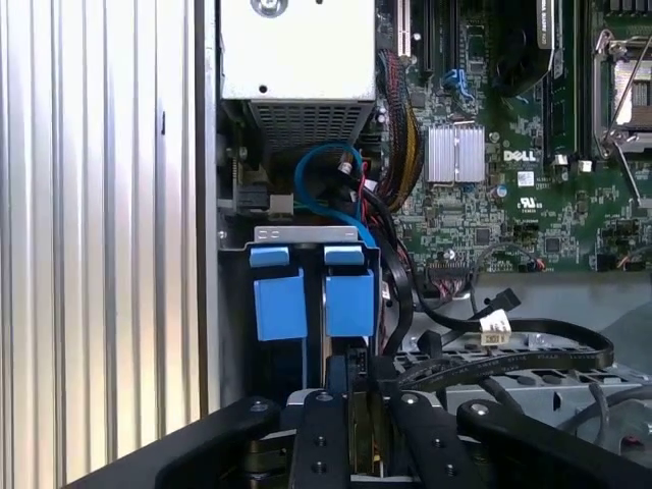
**Question:** Compare the spot at (133, 167) with the spot at (409, 188): which one is closer to the camera?
**Answer:** the spot at (409, 188)

**Question:** i need the depth for the spot at (24, 95)
**Answer:** 31.3 centimetres

**Question:** Seen from the camera, which is farther off, the spot at (130, 100) or the spot at (224, 117)?
**Answer:** the spot at (130, 100)

**Question:** distance camera the spot at (57, 288)
**Answer:** 31.5 centimetres

